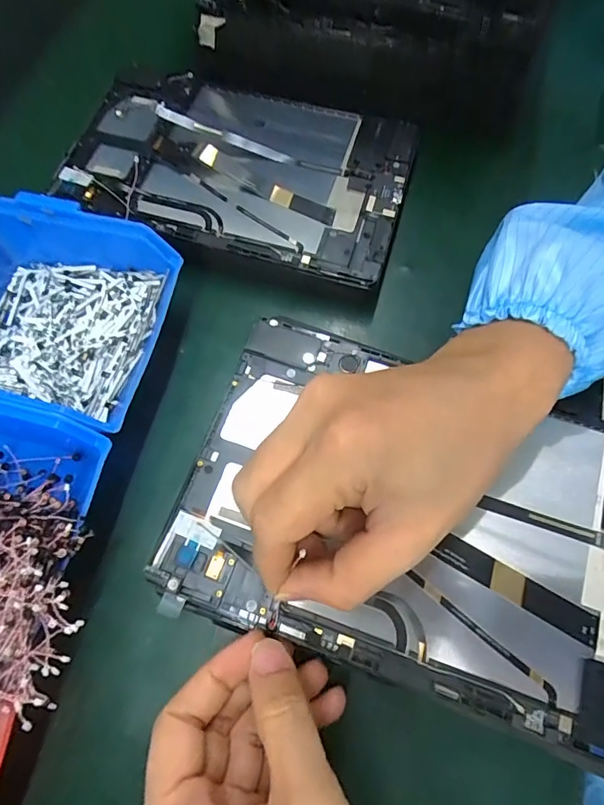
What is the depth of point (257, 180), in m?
0.334
